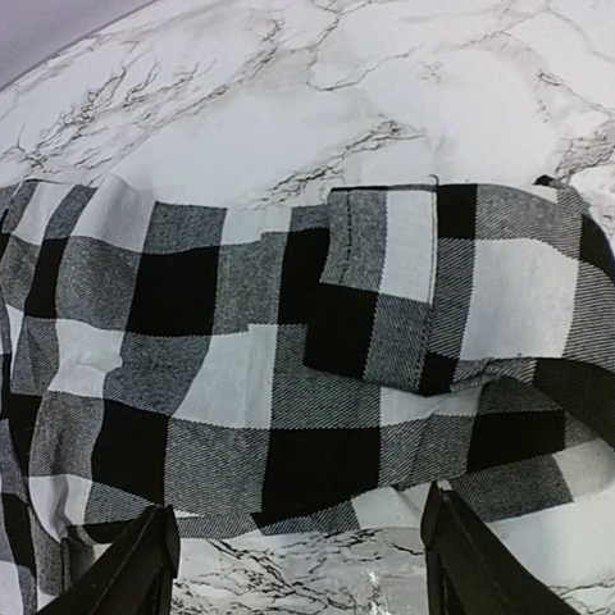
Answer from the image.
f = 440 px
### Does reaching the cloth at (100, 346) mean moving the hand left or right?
Left.

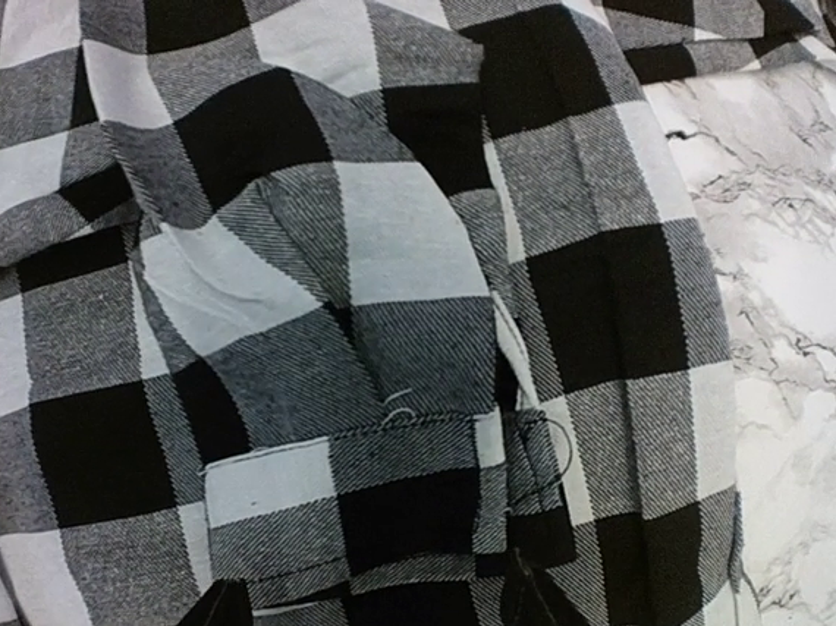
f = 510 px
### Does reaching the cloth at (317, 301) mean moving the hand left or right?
Left.

